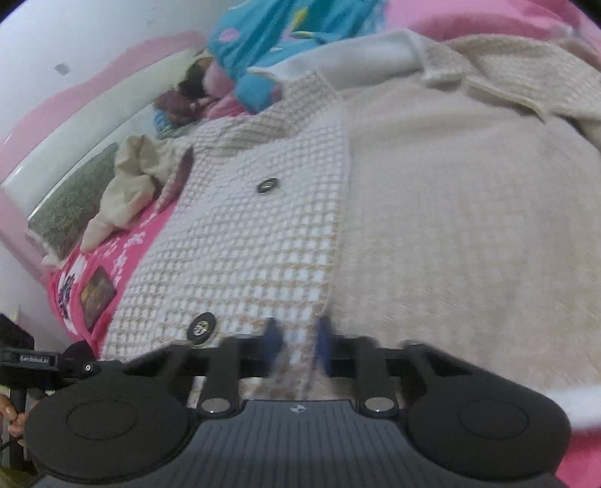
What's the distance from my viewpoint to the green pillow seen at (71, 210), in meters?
Approx. 0.620 m.
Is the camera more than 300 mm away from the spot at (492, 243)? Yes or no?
No.
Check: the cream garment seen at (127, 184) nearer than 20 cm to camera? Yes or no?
No.
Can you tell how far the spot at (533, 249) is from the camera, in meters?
Approx. 0.128 m.
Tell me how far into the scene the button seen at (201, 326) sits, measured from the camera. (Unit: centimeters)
Approx. 18.4 cm.
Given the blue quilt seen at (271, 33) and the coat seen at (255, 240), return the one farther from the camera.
The blue quilt.
